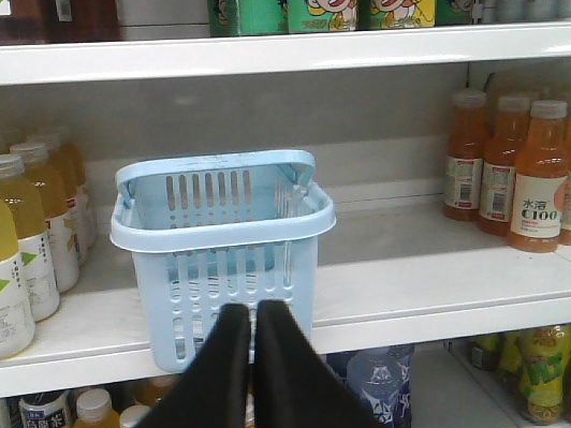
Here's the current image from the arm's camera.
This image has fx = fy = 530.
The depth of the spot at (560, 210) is 71.9cm.
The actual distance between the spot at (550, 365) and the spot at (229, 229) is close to 61.6cm.
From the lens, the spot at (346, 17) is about 49.2cm away.
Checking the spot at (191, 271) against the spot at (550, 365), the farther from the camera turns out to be the spot at (550, 365).
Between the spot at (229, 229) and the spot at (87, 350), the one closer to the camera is the spot at (229, 229).
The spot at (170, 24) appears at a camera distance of 76.2cm.
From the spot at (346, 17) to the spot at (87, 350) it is 41.0cm.
